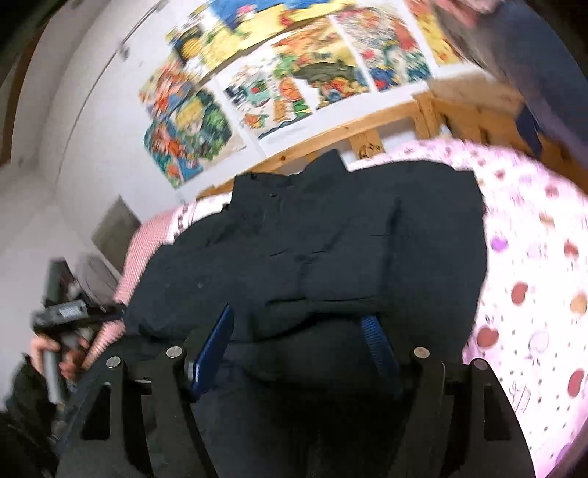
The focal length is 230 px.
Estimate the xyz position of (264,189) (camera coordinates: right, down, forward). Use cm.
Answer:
(-6.3, -11.3, 42.3)

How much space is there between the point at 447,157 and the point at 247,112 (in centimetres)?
77.8

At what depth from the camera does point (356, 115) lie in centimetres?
74.7

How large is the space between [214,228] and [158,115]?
35.06 inches

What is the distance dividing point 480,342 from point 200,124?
109.9 cm

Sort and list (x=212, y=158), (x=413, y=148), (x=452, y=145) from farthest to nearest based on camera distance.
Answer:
1. (x=212, y=158)
2. (x=413, y=148)
3. (x=452, y=145)

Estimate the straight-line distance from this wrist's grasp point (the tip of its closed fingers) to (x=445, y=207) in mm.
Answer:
174

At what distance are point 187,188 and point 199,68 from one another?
0.622 m

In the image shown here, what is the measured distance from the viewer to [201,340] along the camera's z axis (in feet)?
0.275

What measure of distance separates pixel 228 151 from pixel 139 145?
548mm

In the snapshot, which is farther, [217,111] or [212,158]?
[212,158]

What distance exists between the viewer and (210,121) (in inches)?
32.28

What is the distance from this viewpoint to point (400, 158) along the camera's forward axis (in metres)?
0.371

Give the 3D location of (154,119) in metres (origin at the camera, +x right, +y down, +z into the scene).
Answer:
(-0.691, -0.621, 0.805)

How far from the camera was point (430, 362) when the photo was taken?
6.7 centimetres

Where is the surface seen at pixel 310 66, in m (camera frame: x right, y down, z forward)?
(0.051, -0.670, 0.640)

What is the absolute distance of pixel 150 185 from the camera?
3.506ft

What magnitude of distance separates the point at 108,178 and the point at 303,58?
1350 mm

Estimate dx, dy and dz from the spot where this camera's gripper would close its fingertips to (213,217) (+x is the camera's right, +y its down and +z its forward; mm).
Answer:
(-162, -96, 285)

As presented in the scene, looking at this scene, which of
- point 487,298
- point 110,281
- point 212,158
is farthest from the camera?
point 110,281

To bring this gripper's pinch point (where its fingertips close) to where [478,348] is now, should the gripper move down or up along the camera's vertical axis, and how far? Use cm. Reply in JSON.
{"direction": "down", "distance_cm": 3.8}

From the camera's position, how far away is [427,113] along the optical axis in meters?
0.608

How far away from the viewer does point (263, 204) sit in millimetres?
405

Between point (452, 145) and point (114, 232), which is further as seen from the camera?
point (114, 232)

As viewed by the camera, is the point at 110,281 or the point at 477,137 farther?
the point at 110,281

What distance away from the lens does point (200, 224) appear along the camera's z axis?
15.64 inches

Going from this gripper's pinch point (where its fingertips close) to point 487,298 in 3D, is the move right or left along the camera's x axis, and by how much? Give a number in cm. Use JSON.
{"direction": "right", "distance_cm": 15.5}
